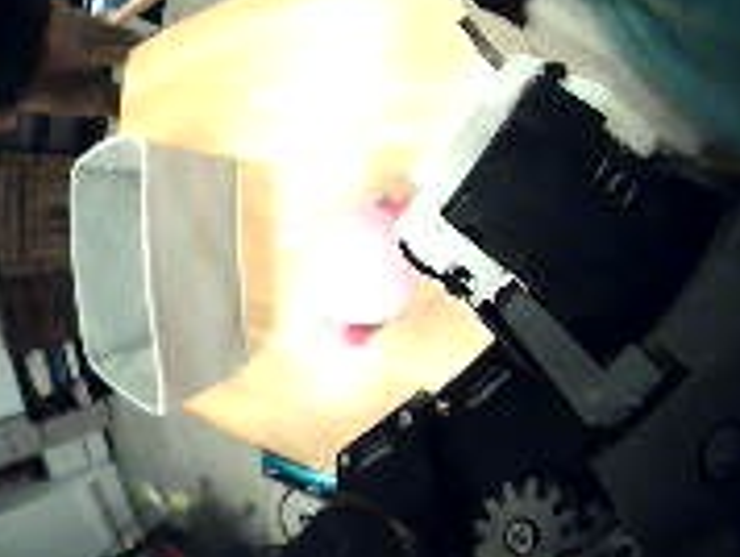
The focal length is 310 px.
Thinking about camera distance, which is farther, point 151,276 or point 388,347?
point 388,347

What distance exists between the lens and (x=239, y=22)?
349 mm

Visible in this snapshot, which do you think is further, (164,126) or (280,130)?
(164,126)

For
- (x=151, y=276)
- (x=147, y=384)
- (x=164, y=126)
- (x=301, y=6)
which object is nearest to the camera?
(x=151, y=276)

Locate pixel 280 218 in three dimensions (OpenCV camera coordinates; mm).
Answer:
(-118, -78, 397)

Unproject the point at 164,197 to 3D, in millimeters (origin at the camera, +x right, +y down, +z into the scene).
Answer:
(-226, -82, 289)

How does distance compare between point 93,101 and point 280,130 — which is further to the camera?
point 93,101

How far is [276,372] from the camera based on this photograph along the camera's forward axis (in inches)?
17.86

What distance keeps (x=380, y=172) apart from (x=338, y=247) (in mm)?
120

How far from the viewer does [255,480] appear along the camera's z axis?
5.469 feet

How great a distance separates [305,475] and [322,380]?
0.299 meters

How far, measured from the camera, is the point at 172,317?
321mm

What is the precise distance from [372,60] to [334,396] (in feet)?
1.440

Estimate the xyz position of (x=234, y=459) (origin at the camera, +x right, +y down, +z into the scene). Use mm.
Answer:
(-755, 1138, 1690)

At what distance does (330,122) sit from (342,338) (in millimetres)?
257

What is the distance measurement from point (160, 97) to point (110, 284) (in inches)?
14.23

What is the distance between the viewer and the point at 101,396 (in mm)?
2010

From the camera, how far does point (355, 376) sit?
1.348 feet

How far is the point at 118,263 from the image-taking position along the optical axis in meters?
0.424

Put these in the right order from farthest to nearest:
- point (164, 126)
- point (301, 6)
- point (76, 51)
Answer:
point (76, 51)
point (164, 126)
point (301, 6)

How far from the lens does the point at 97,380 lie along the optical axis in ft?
6.637

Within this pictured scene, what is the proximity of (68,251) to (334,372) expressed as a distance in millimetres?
2294

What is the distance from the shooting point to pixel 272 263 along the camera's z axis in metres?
0.416
